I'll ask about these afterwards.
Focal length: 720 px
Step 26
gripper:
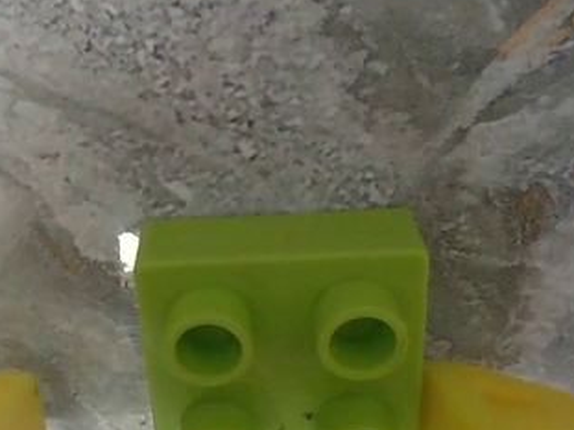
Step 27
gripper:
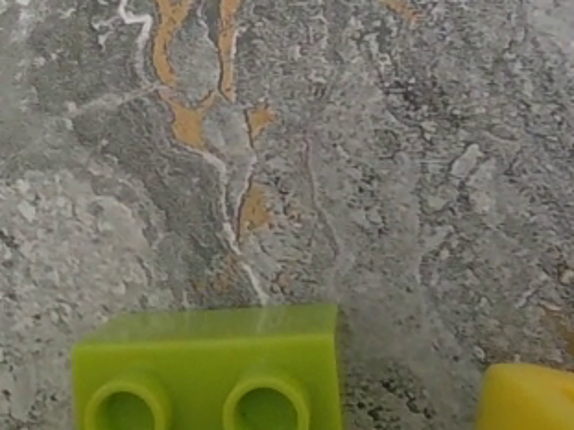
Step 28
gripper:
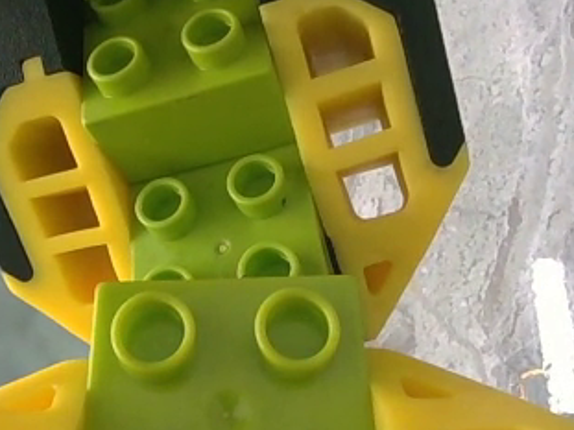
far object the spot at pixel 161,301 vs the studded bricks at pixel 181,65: the studded bricks at pixel 181,65
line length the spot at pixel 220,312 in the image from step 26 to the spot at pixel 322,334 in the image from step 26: 0.011 meters
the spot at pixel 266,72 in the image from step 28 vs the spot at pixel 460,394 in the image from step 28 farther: the spot at pixel 266,72 in the image from step 28
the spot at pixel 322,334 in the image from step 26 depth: 0.076 meters
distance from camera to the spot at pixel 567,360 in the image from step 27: 0.100 meters
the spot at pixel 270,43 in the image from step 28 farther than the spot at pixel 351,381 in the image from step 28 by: 0.027 meters
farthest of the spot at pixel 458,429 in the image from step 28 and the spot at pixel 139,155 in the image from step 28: the spot at pixel 139,155 in the image from step 28
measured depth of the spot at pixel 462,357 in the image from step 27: 0.101 meters
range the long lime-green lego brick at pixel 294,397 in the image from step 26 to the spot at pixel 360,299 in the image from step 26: 0.016 meters
